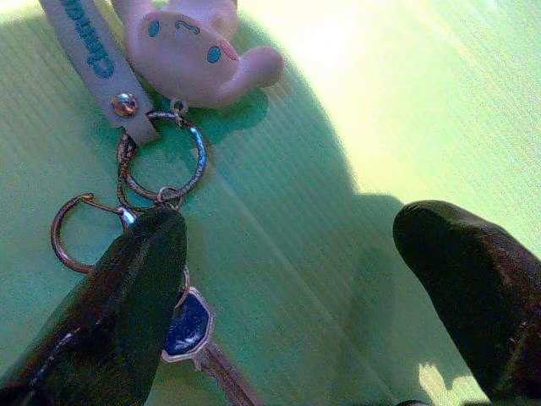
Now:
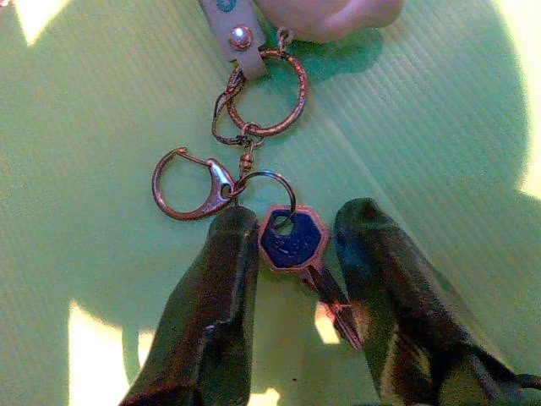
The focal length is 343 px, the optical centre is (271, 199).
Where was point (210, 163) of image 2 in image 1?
moved
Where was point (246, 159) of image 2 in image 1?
moved
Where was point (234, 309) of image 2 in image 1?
on the gripper
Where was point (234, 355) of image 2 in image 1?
on the gripper
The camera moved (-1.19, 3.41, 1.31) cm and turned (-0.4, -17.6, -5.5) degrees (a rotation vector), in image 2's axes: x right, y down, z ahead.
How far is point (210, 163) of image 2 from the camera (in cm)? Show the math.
Same point in image 1: it moved, so can't triangulate
Estimated depth ≈ 10.9 cm
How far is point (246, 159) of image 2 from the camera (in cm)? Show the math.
Same point in image 1: it moved, so can't triangulate
Estimated depth ≈ 10.7 cm
